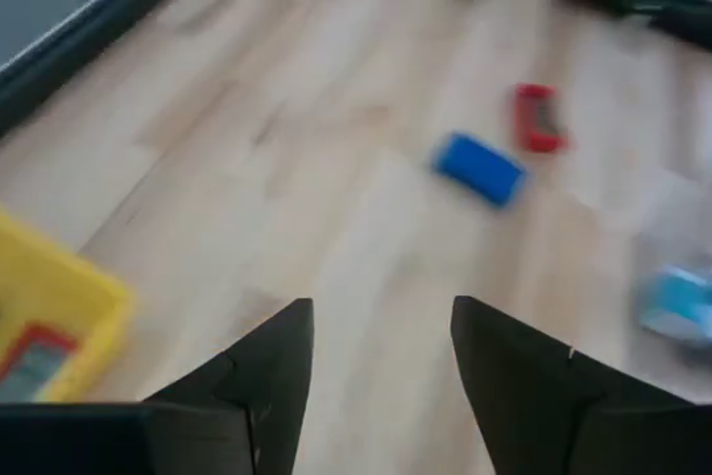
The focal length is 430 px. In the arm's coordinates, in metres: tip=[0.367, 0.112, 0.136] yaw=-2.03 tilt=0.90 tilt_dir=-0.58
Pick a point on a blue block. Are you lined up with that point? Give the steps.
Blue block: at (479, 168)
Where the gripper would land if lowered vertically: (330, 412)
Error right in the picture ≈ 0.106 m
Error up in the picture ≈ 0.169 m
Picture right, in the arm's axes = (cos(yaw), sin(yaw)) = (cos(-2.03), sin(-2.03)) = (-0.443, -0.896)
Picture up, in the arm's axes = (-sin(yaw), cos(yaw)) = (0.896, -0.443)
Move = error right × picture right + error up × picture up = 0.106 × (-0.443, -0.896) + 0.169 × (0.896, -0.443) = (0.104, -0.170) m
Goal = tip + move = (0.367, 0.112) + (0.104, -0.170) = (0.471, -0.058) m
Length of the move = √(0.104² + (-0.170)²) = 0.199 m
Lined up (within 0.02 m)? 0.199 ≥ 0.02, so no
